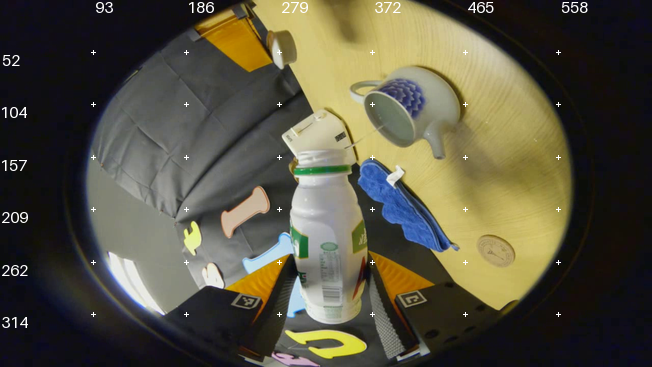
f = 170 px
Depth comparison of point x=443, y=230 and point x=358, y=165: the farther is point x=358, y=165.
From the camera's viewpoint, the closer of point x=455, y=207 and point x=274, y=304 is point x=274, y=304.
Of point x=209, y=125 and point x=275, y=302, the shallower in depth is point x=275, y=302.
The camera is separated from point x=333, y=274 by 10 cm.
